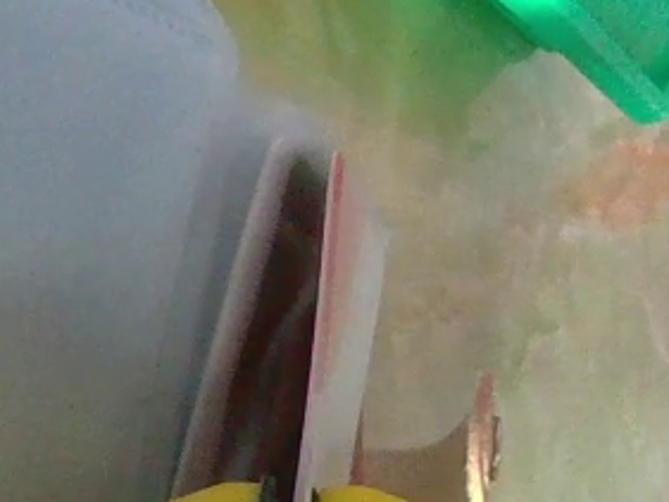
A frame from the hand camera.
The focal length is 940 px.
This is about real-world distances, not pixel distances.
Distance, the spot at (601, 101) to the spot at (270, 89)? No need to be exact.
Somewhere around 18 centimeters.
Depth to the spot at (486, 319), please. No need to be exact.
The depth is 22 centimeters.
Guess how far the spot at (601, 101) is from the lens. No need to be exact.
Its depth is about 31 centimeters.
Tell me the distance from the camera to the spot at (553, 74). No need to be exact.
Somewhere near 28 centimeters.
